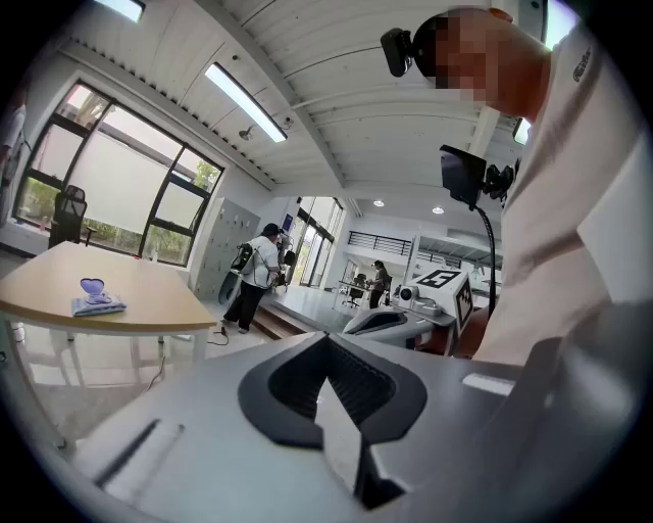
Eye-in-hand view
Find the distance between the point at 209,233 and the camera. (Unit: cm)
234.0 centimetres from the camera.
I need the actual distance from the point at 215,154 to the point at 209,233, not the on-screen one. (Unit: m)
Looks like 1.600 metres.
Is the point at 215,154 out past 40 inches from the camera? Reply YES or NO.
YES
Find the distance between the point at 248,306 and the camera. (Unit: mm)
Depth: 1875 millimetres.
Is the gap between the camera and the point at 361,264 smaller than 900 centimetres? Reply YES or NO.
YES
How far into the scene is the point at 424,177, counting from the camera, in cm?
Roughly 196.7 centimetres from the viewpoint.
